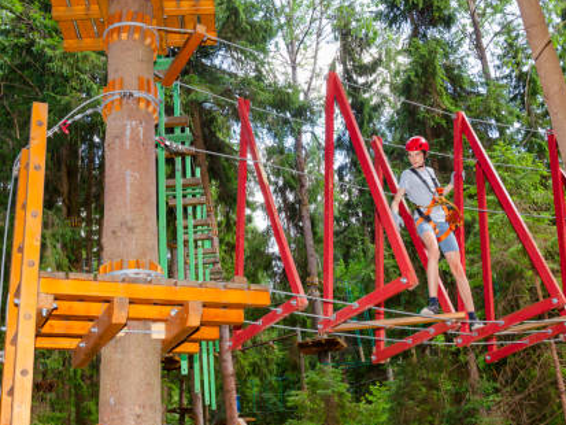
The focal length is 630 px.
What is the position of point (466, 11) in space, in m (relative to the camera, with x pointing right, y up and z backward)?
(5.23, 5.73, -18.06)

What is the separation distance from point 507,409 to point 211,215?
5.50 m

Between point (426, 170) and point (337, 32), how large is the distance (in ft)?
39.8

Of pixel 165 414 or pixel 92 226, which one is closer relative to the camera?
pixel 92 226

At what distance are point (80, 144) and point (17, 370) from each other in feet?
38.4

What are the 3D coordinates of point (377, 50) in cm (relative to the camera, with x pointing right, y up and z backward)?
(262, 451, -1749)

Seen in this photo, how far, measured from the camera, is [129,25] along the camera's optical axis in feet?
16.9

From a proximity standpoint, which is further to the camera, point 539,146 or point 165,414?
point 165,414

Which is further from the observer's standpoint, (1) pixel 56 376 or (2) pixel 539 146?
(2) pixel 539 146

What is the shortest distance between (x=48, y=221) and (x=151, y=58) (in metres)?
8.15

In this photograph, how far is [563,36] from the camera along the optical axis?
13.1 m

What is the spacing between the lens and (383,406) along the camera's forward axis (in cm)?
1642

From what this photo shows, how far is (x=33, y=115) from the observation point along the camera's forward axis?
149 inches

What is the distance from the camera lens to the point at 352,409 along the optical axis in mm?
12916

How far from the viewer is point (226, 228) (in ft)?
51.1

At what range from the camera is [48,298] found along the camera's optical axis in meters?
3.62

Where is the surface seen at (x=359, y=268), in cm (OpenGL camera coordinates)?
(234, -169, -1964)

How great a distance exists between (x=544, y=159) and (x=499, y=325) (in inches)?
418

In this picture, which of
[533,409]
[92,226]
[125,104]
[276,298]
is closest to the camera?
[125,104]

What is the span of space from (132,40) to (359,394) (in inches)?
707

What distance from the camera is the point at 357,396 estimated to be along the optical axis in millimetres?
21113

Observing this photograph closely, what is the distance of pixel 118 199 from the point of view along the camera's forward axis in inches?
179

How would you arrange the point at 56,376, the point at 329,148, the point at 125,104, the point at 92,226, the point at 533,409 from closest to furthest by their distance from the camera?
the point at 125,104, the point at 329,148, the point at 533,409, the point at 56,376, the point at 92,226
